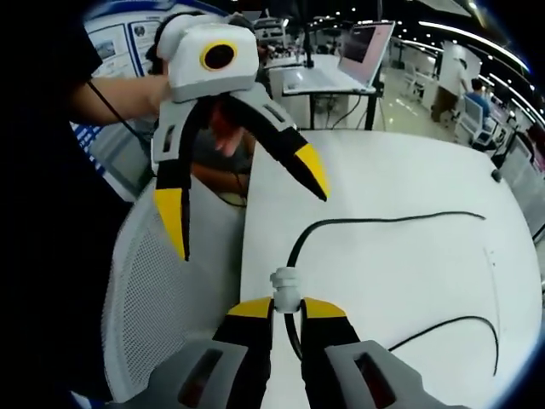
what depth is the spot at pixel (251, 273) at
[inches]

10.9 in

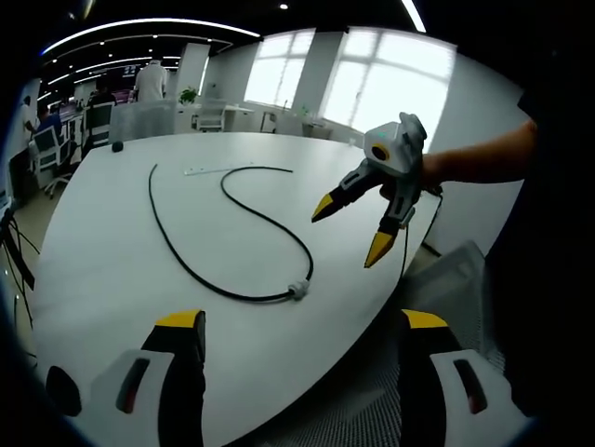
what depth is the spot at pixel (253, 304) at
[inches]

9.8 in

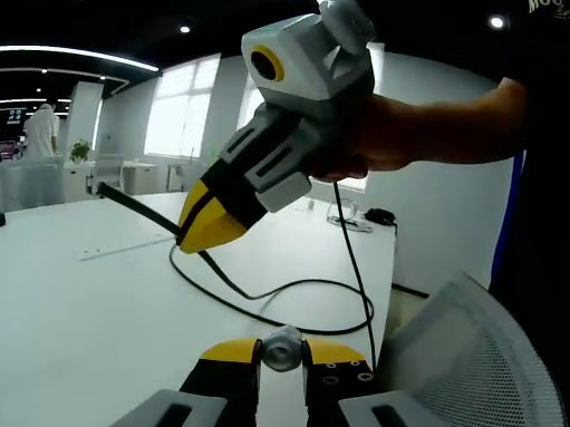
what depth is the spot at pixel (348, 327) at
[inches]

14.4 in

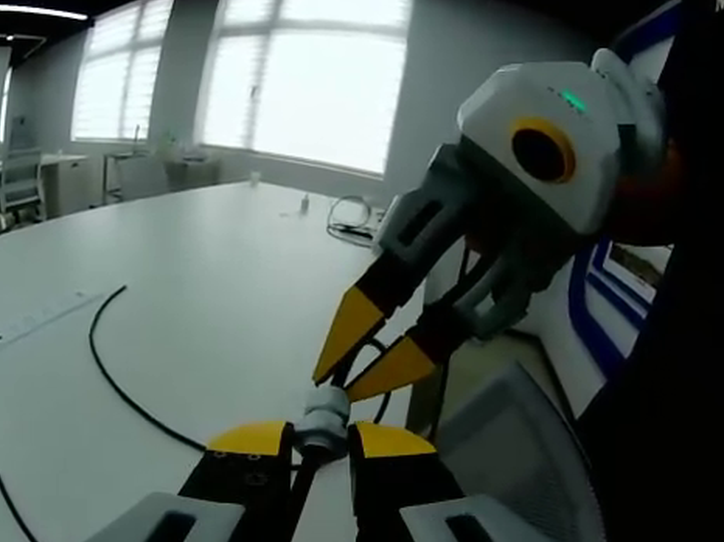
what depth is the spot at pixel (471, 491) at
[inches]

10.4 in

